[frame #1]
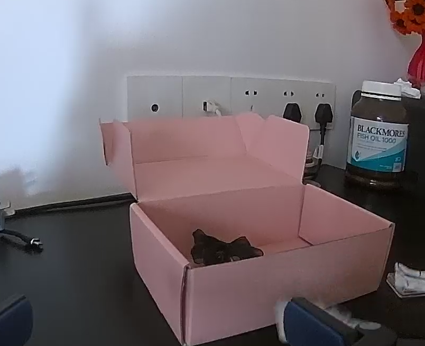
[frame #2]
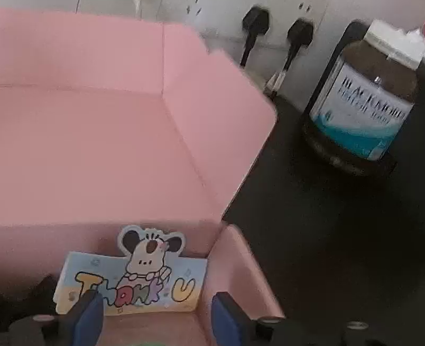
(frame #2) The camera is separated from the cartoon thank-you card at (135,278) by 18.1 centimetres.
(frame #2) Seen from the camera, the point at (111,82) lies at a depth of 25.1 centimetres.
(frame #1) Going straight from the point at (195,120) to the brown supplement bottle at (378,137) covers 29.2 centimetres.
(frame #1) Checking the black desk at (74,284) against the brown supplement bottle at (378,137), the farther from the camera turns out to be the brown supplement bottle.
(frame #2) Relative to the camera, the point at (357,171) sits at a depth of 41.9 centimetres.
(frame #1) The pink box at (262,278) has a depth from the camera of 23.0 centimetres.
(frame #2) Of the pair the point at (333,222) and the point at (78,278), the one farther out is the point at (333,222).
